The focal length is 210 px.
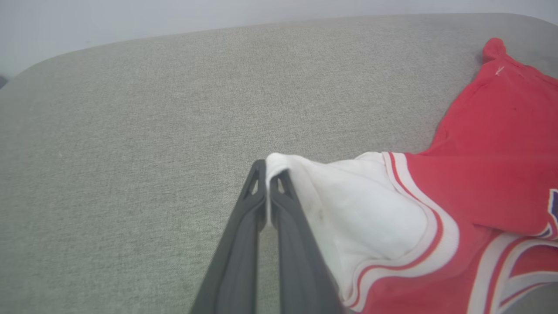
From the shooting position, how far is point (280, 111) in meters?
0.220

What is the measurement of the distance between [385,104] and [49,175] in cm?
33.2

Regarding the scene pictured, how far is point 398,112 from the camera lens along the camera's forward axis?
0.218 m

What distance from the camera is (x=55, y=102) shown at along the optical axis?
0.802 ft

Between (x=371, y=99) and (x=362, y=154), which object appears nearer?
(x=362, y=154)

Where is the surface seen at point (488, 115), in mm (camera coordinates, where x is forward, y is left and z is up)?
(212, -219, 35)

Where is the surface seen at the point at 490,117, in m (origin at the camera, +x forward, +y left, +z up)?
(0.210, -0.220, 0.033)

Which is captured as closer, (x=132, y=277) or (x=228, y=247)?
(x=228, y=247)

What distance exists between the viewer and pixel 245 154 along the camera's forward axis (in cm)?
19.0

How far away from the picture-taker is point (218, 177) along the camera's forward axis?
0.178 meters

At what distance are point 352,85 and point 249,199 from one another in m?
0.213

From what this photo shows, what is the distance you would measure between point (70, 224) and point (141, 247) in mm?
65

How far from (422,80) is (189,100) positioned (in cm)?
27.1

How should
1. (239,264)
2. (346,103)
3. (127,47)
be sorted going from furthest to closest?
(127,47) > (346,103) > (239,264)

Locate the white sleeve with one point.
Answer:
(365, 204)

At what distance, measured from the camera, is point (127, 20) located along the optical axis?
47.8cm

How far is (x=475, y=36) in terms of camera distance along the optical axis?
32.9 centimetres

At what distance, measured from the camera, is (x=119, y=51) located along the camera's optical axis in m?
0.321
